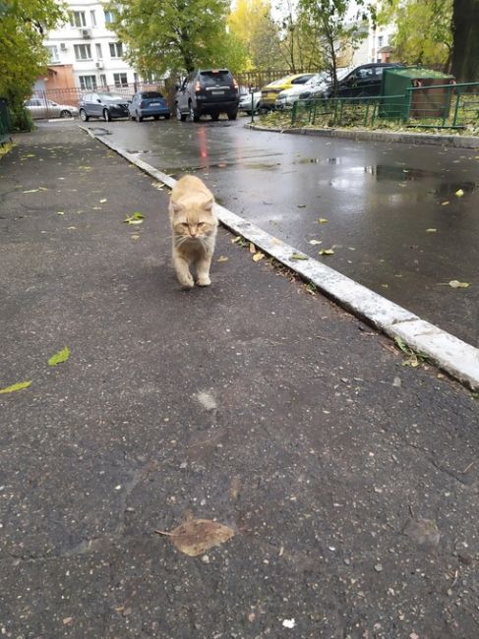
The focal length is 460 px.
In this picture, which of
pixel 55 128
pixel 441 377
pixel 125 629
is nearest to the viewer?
pixel 125 629

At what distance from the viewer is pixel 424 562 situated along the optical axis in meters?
1.61

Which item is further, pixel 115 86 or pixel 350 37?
pixel 115 86

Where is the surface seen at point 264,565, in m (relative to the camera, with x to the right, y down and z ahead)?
(0.09, 0.88, 1.62)

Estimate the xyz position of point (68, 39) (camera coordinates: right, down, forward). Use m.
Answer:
(-21.30, -34.83, 56.84)

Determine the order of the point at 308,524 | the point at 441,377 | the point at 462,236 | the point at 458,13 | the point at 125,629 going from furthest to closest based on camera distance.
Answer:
the point at 458,13
the point at 462,236
the point at 441,377
the point at 308,524
the point at 125,629

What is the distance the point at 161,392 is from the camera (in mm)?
2590

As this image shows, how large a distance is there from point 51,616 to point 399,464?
1461 mm

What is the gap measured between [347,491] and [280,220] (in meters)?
4.69

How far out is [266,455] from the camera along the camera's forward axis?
2105mm

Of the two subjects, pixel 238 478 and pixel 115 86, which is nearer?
pixel 238 478

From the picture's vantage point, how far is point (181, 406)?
8.09ft

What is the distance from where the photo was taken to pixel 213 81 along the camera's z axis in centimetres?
2430

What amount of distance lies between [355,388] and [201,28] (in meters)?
34.0

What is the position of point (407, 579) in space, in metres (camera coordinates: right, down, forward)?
(0.57, 0.89, 1.56)

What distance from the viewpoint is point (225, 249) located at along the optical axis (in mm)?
5020

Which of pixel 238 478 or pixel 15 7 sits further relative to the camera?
pixel 15 7

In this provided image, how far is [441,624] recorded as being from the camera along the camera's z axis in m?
1.42

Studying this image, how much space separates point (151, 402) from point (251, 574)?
3.73 feet

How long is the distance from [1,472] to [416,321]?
2.58 meters

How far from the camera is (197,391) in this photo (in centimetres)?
259

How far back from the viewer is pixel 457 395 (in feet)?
7.97

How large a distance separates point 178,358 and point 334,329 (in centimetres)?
110
